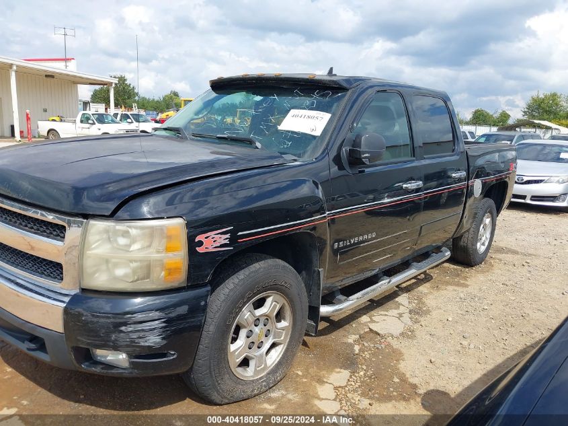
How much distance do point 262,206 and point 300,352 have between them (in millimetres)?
1393

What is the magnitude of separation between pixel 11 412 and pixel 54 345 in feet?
2.18

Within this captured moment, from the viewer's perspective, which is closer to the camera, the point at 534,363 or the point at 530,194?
the point at 534,363

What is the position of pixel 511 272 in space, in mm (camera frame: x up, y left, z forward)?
(-722, -2750, 5527)

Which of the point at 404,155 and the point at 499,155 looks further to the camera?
the point at 499,155

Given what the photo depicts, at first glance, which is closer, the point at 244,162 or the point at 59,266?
the point at 59,266

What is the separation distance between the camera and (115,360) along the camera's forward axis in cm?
222

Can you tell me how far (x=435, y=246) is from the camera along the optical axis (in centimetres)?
465

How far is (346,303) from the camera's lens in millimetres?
3201

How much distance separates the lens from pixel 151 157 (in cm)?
268

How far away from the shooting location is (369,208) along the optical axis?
327 cm

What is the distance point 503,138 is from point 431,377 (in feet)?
47.4

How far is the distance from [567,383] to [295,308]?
155 cm

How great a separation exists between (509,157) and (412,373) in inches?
140

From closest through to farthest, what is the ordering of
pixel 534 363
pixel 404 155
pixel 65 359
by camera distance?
pixel 534 363
pixel 65 359
pixel 404 155

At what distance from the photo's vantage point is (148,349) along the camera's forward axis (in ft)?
7.03

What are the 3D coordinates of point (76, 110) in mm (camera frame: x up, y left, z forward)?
(7098, 14335, 31609)

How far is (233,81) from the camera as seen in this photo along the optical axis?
3812 millimetres

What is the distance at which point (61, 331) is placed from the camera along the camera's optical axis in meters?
2.12

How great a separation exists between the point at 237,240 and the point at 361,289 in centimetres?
238

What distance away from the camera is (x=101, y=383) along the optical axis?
278 centimetres

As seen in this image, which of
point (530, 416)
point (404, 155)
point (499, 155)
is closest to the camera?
point (530, 416)

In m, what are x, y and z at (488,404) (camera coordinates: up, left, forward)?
(-0.67, -0.72, 1.61)
